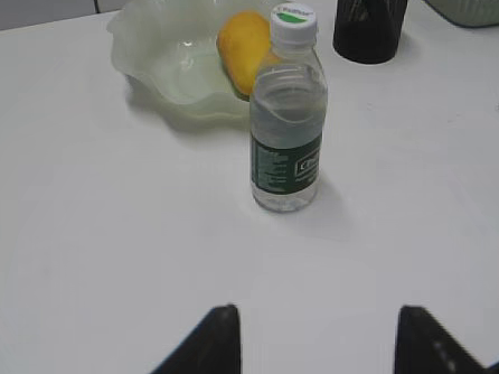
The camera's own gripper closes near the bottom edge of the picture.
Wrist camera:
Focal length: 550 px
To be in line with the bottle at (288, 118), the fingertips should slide 1.6 cm to the left.
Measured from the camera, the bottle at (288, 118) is 39.2 cm away.
